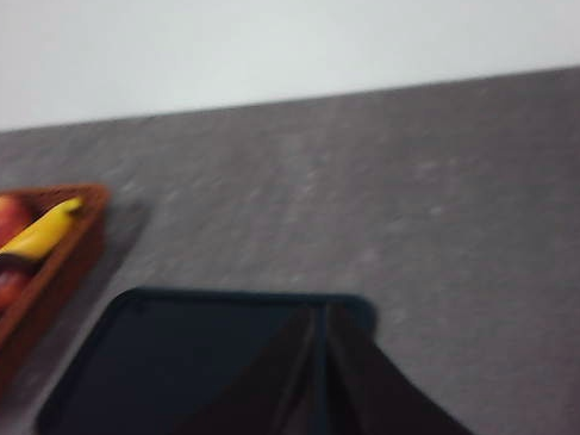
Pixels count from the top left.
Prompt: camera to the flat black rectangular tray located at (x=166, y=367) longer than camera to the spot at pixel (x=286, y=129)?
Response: no

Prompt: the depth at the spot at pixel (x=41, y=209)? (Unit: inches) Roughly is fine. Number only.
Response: 25

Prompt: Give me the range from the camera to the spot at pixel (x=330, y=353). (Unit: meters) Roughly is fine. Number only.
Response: 0.10

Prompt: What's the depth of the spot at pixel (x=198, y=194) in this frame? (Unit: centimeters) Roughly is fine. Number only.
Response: 67

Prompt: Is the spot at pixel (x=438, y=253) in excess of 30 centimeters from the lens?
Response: yes

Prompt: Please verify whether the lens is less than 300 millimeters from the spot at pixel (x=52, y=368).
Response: no

